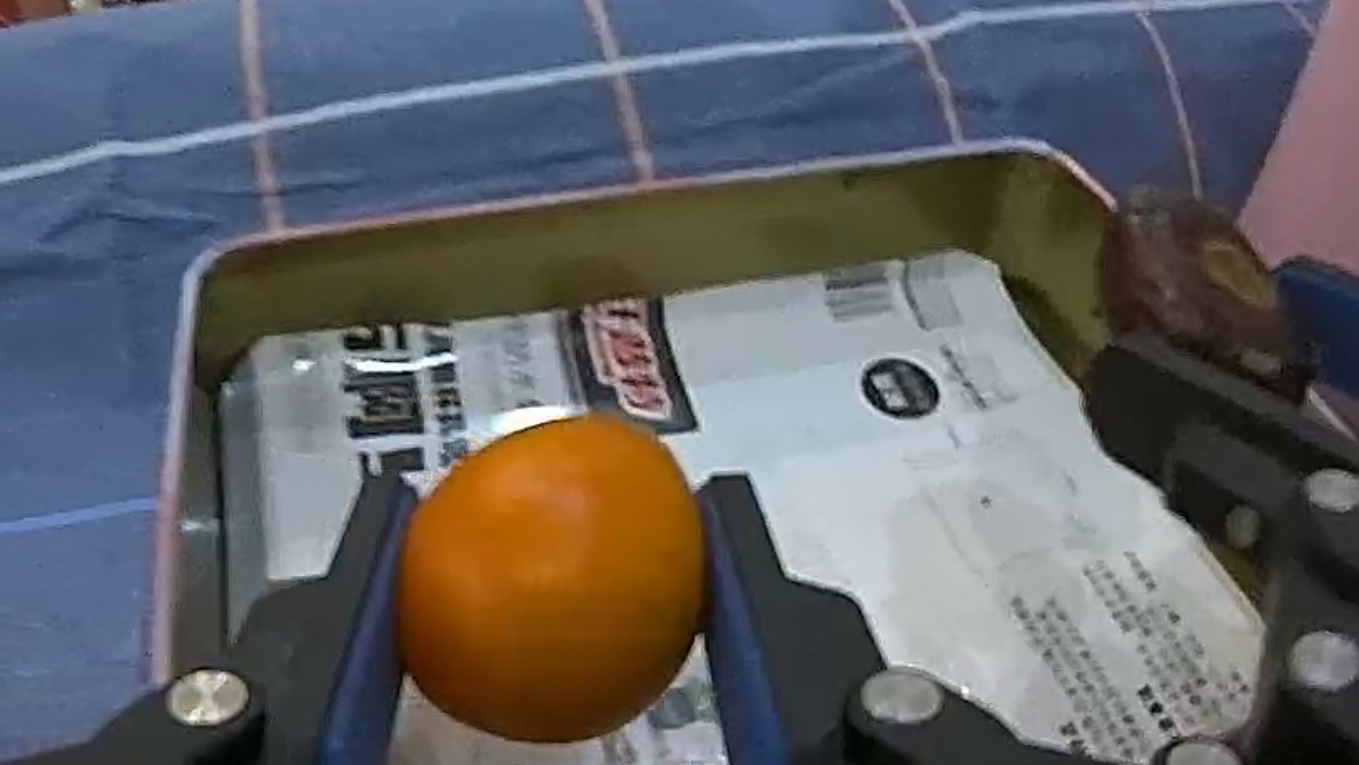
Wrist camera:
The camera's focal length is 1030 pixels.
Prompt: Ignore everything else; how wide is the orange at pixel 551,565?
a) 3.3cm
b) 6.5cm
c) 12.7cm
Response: a) 3.3cm

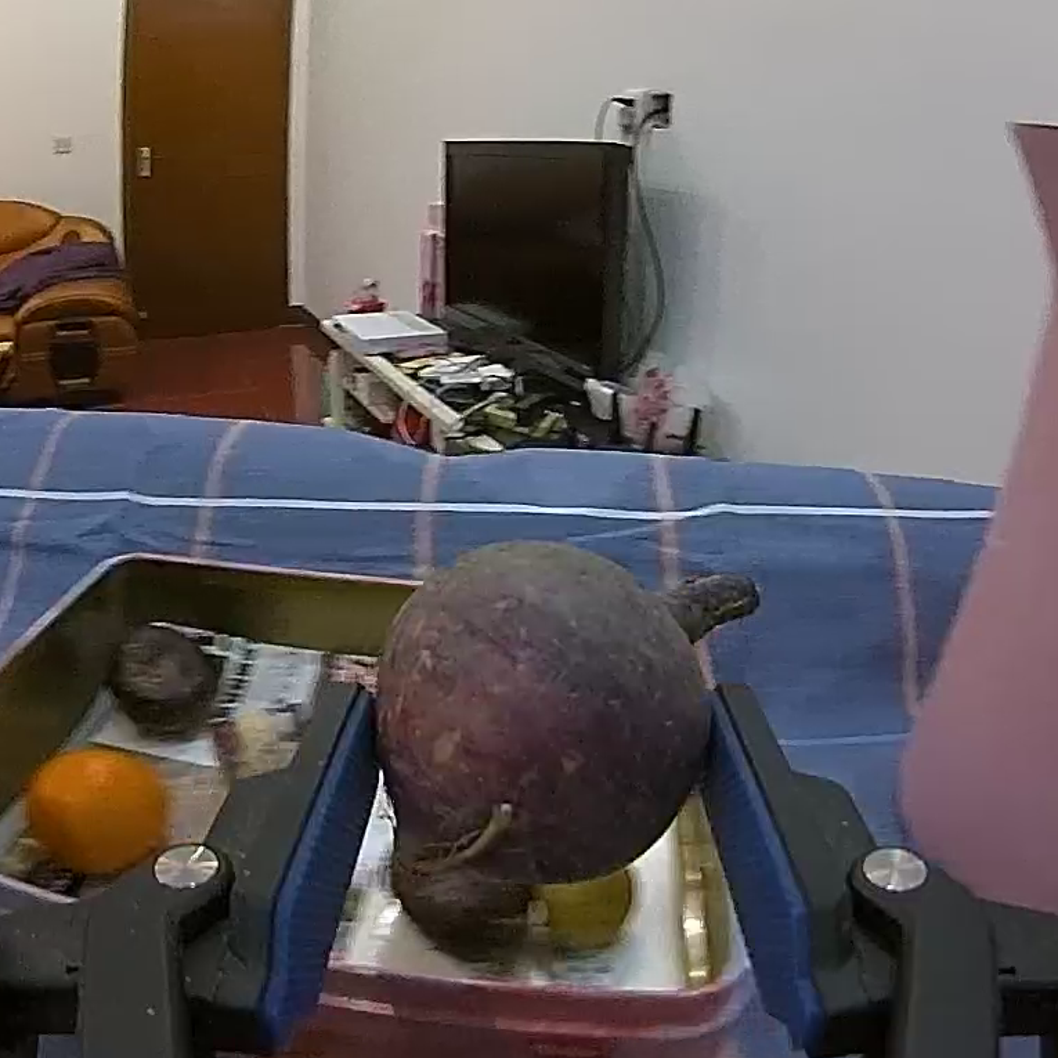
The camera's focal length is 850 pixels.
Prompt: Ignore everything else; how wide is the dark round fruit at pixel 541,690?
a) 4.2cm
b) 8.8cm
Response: a) 4.2cm

